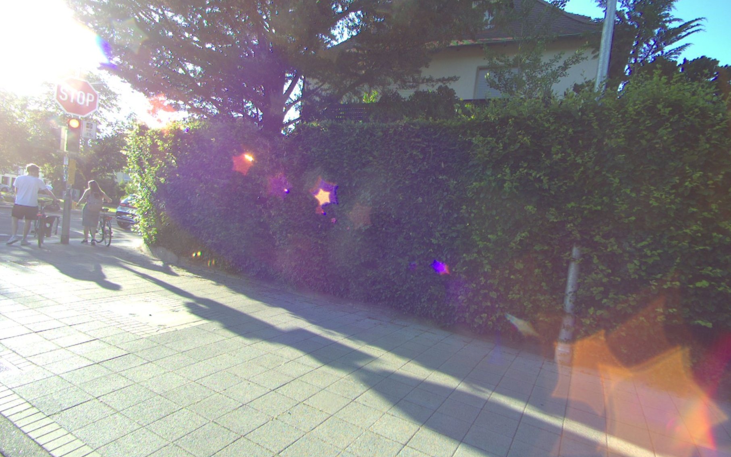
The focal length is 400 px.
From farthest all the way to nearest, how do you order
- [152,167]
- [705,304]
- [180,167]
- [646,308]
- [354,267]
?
[152,167], [180,167], [354,267], [646,308], [705,304]

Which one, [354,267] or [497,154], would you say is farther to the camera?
[354,267]

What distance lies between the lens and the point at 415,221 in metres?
5.71

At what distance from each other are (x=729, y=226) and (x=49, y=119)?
38656 mm

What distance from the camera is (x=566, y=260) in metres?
4.68

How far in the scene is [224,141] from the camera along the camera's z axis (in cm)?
748

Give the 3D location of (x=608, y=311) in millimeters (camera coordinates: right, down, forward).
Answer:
(2800, 920, 4569)

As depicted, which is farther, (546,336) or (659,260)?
(546,336)

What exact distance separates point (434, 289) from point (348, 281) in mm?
1483

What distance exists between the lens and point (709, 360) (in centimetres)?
425

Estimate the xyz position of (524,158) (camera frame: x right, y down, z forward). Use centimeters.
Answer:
(197, -83, 497)

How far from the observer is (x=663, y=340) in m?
4.35

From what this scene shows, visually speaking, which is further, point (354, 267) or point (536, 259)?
point (354, 267)

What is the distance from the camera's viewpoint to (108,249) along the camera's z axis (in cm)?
992

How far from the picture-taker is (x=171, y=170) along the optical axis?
26.9 feet

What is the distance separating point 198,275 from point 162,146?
9.07 feet

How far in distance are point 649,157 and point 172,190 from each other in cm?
803

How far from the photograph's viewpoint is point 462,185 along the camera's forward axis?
538 centimetres

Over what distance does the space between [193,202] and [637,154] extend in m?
7.39

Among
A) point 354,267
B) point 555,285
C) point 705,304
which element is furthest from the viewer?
point 354,267

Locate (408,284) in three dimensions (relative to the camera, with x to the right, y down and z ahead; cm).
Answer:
(63, 80, 586)

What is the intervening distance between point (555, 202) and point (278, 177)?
14.3 ft

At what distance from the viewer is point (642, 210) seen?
437 centimetres
